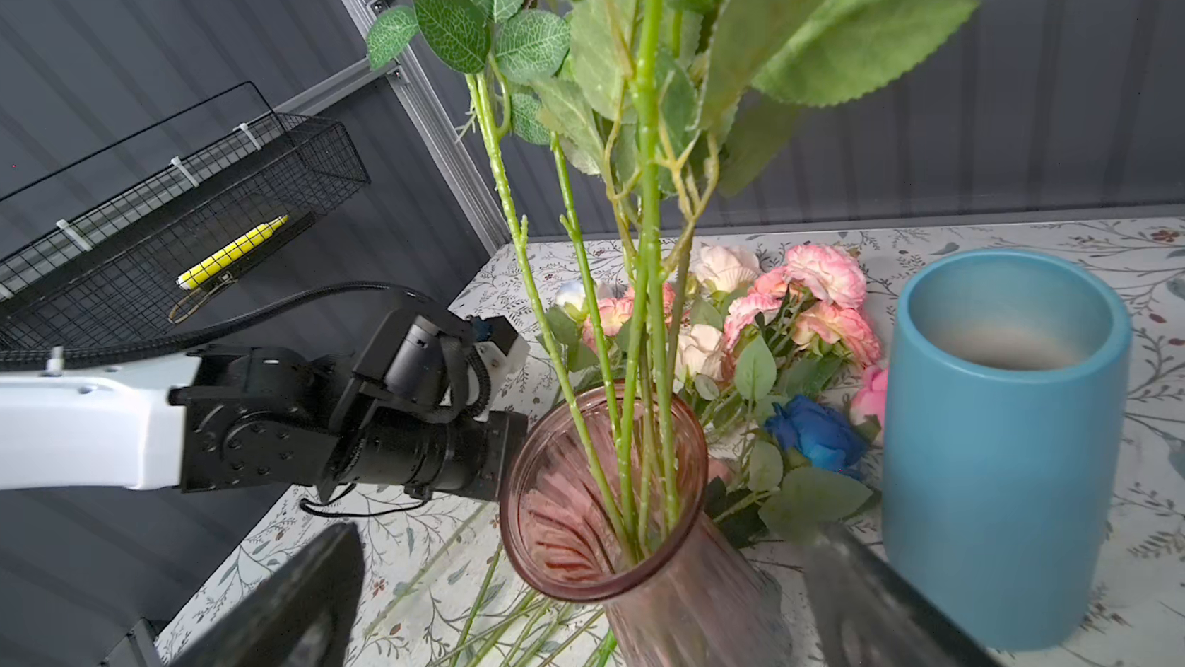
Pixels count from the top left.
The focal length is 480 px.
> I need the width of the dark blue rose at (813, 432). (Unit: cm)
About 4 centimetres, judging by the image.
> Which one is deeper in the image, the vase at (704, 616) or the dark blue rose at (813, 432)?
The dark blue rose is the farther one.
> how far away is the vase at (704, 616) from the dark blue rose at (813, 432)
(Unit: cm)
Looks like 17 centimetres.
